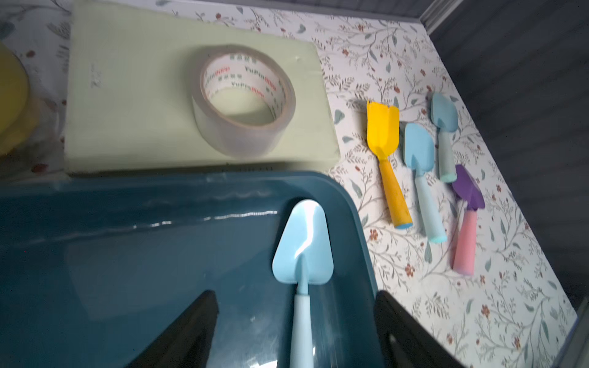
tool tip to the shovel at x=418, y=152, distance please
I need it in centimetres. Estimated at 36.9 centimetres.
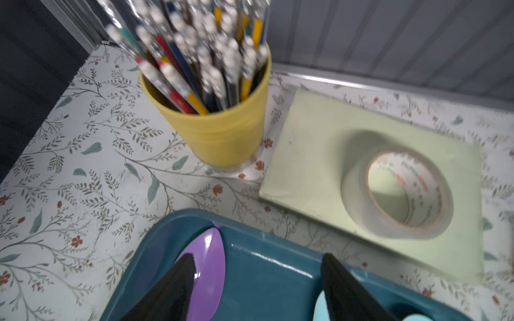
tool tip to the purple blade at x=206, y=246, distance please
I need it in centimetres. Estimated at 16.1 centimetres.
